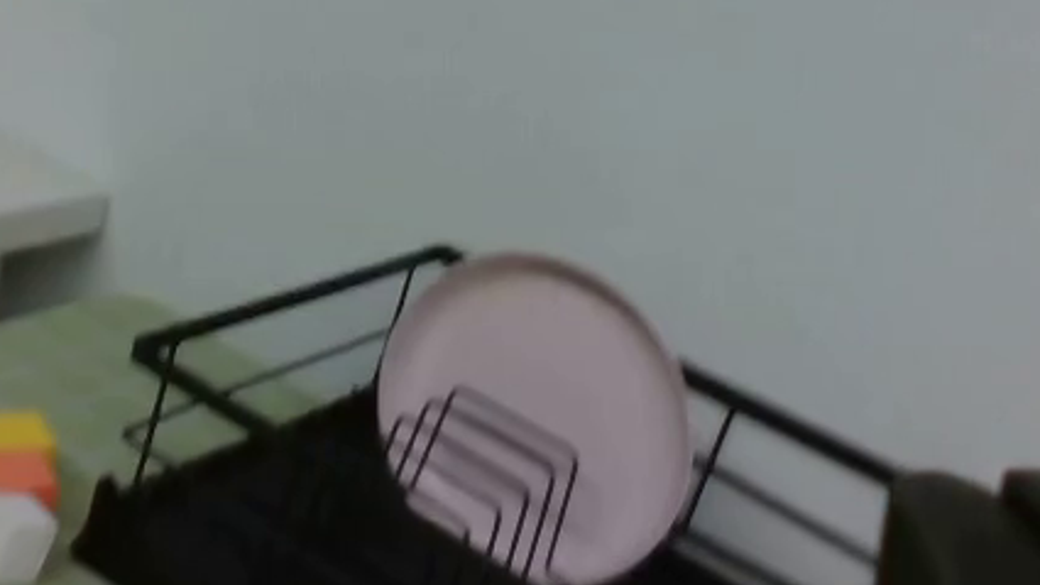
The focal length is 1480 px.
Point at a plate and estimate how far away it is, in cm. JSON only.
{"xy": [532, 395], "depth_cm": 80.8}
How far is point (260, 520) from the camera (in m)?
0.75
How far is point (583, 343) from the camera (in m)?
0.80
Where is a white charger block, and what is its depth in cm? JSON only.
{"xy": [8, 534], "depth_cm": 70.2}
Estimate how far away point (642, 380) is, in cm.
77.4
